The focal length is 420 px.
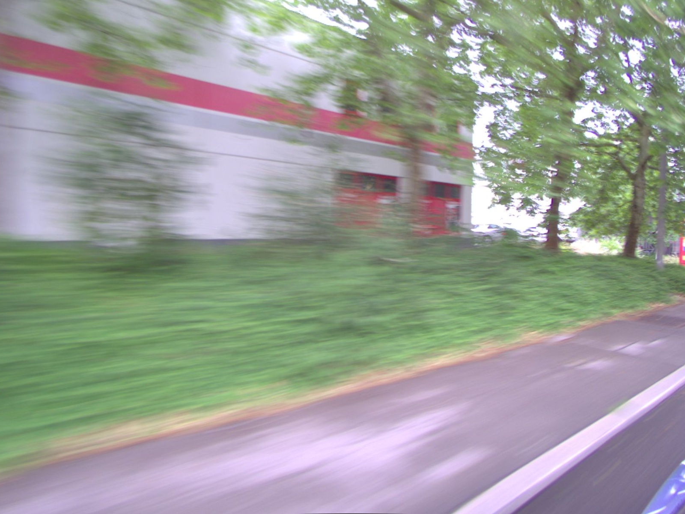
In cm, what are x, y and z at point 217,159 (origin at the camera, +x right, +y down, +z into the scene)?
(-381, -286, 1309)

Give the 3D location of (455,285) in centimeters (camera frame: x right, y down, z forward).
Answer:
(170, 41, 633)

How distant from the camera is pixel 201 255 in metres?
6.46

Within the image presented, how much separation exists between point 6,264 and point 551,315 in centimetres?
745

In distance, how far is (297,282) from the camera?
4.37 m

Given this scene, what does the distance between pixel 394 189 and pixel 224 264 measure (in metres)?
4.31

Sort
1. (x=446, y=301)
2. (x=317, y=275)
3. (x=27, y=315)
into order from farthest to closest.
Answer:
(x=446, y=301), (x=317, y=275), (x=27, y=315)

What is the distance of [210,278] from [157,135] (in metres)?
1.95

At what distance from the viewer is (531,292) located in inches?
288

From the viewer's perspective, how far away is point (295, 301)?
4654 mm

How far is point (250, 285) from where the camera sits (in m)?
4.91

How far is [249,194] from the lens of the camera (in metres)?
13.7

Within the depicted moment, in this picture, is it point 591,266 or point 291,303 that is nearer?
point 291,303

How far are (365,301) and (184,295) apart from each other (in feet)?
6.43

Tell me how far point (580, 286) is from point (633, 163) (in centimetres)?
1731

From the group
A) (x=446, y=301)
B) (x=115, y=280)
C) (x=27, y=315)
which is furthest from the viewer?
(x=446, y=301)

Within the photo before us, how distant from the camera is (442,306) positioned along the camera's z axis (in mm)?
5996

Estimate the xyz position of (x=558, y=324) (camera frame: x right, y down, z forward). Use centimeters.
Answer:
(377, 112, 733)

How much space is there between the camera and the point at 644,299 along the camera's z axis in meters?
10.4

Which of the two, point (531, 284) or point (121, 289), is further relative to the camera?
point (531, 284)

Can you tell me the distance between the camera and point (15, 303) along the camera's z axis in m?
3.42

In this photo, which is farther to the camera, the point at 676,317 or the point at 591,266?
the point at 591,266

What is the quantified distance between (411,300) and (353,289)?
2.57 ft
